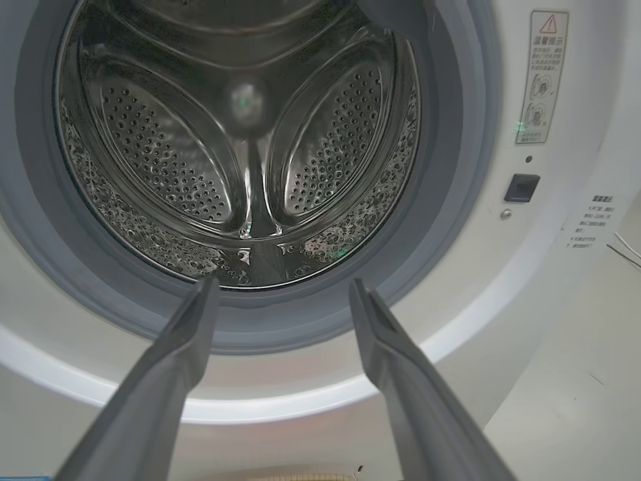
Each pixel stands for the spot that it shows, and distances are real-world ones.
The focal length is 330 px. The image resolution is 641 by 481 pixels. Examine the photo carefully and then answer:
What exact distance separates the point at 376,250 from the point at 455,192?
0.07 meters

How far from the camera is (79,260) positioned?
0.723ft

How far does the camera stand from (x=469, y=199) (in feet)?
0.78

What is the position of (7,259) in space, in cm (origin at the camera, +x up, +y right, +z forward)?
(-1.3, -22.2, 20.6)

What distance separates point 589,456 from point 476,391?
0.52 metres

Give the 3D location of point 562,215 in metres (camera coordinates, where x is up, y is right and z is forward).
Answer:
(0.018, 0.175, 0.248)

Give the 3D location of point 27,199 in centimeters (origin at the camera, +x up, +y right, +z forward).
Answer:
(2.7, -18.8, 19.1)

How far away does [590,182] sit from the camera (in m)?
0.23

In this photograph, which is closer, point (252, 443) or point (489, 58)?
point (489, 58)

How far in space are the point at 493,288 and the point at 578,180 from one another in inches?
3.93

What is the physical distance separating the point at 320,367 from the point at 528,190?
228 millimetres

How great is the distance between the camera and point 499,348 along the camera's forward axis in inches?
12.82

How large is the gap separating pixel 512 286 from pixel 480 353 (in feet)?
0.30

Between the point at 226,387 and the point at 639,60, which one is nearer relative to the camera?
the point at 639,60

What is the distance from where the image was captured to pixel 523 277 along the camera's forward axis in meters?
0.27

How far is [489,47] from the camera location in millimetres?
193

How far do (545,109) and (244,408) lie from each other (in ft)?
1.13

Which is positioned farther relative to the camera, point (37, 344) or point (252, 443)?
point (252, 443)

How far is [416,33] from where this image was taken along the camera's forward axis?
0.692 feet

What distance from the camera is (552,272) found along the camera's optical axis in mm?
269

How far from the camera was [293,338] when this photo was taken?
302 mm
